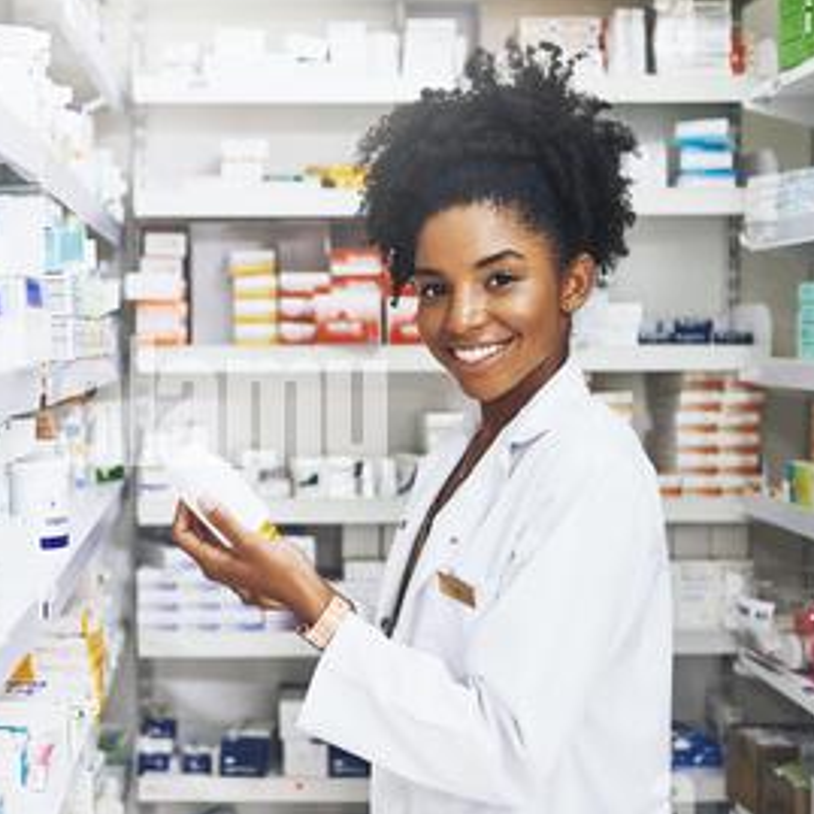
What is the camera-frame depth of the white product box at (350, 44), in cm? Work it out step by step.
Edges: (348, 21), (348, 73)
True size parallel to the image plane ≈ 14.1 cm
Apparent size = 73 - 21 = 52 px
Focal length ≈ 1270 px
Distance = focal length * true size / apparent size = 1270 * 14.1 / 52 = 344.4 cm
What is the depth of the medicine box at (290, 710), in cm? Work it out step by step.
Edges: (289, 686), (292, 738)
True size parallel to the image plane ≈ 14.9 cm
Apparent size = sqrt((292 - 289)^2 + (738 - 686)^2) = 52 px
Distance = focal length * true size / apparent size = 1270 * 14.9 / 52 = 363.9 cm
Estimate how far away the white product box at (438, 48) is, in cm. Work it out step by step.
Edges: (434, 17), (434, 87)
True size parallel to the image plane ≈ 19.0 cm
Apparent size = 87 - 17 = 70 px
Distance = focal length * true size / apparent size = 1270 * 19.0 / 70 = 344.7 cm
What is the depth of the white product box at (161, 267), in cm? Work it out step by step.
Edges: (139, 266), (184, 267)
True size parallel to the image plane ≈ 12.7 cm
Apparent size = sqrt((184 - 139)^2 + (267 - 266)^2) = 45 px
Distance = focal length * true size / apparent size = 1270 * 12.7 / 45 = 358.4 cm
